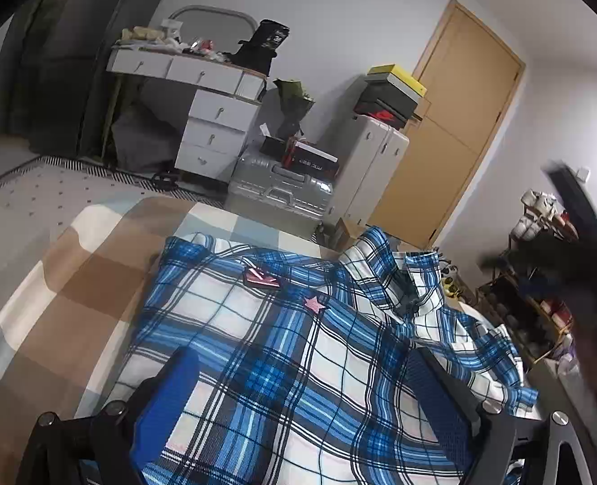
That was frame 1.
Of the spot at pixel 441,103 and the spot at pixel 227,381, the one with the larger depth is the spot at pixel 441,103.
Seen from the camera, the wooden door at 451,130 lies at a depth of 166.3 cm.
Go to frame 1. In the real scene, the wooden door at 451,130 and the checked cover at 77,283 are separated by 213.2 cm, point to point.
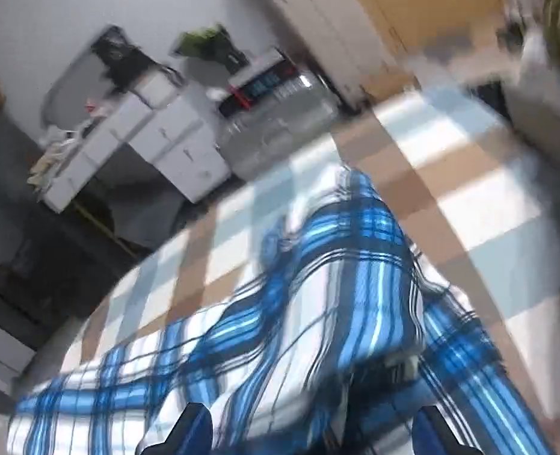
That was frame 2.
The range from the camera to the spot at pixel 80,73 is 159.9 cm.
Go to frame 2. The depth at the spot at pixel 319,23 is 123.9 cm.
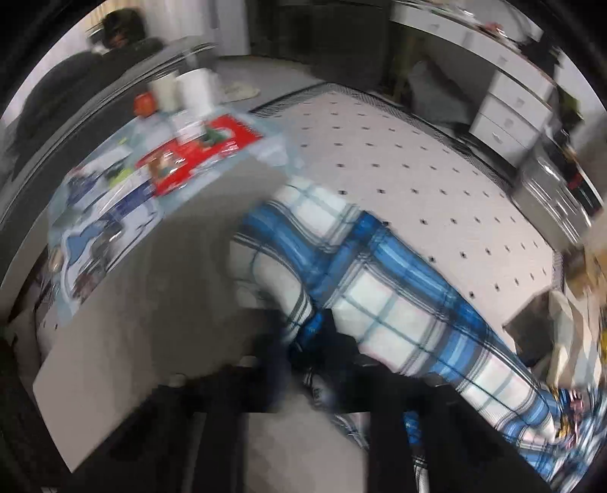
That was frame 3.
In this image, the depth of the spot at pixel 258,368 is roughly 7.4 cm.
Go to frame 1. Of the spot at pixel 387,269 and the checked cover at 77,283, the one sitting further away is the spot at pixel 387,269.
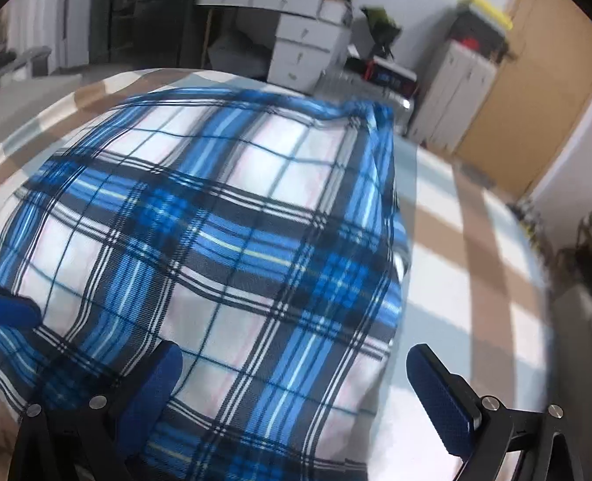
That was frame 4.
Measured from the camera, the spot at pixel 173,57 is 145.8 cm away.
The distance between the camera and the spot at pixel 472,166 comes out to 165.8 cm.
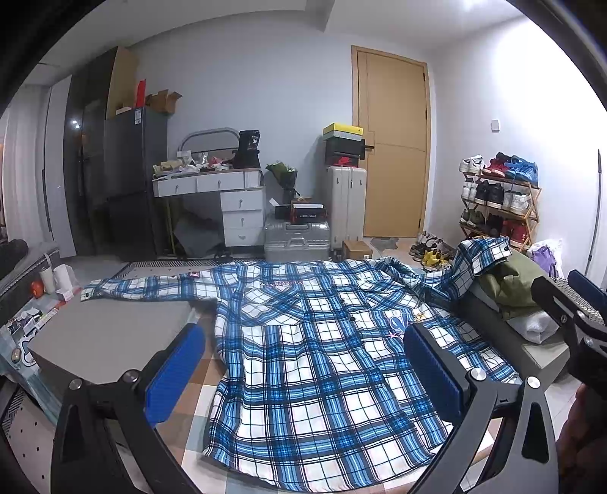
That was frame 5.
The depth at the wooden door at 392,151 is 179.0 cm.
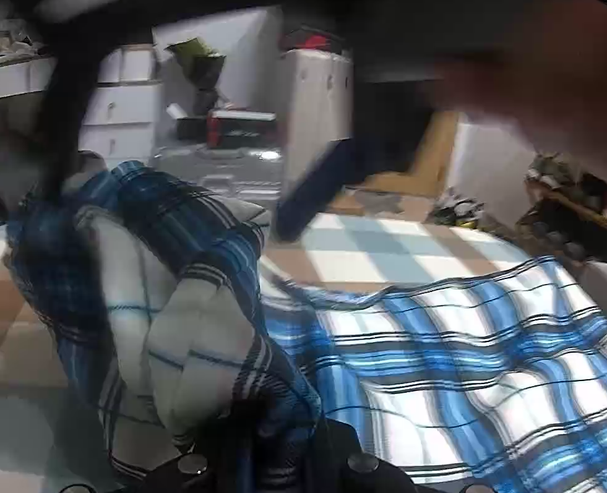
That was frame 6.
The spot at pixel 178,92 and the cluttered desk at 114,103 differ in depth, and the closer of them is the cluttered desk at 114,103.
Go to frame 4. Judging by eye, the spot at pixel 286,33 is 121.3 cm from the camera.
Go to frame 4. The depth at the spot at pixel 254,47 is 145.3 cm.
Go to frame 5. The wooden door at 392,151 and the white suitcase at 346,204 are 77.1 cm apart.
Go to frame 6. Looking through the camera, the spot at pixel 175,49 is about 154.6 cm away.
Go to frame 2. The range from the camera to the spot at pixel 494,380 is 15.0 cm.
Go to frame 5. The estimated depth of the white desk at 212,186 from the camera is 153.8 cm.
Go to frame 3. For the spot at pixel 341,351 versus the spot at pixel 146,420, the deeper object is the spot at pixel 341,351.
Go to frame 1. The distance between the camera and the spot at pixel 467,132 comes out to 166.3 cm.
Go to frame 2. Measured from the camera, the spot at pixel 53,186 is 158.9 cm away.
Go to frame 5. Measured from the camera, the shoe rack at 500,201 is 95.7 cm away.
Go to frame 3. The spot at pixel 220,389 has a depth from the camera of 6.2 cm.
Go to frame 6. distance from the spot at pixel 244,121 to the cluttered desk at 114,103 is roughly 57.2 cm
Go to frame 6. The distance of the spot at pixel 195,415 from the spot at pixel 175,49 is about 183.6 cm.
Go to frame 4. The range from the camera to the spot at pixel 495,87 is 121.0 cm.
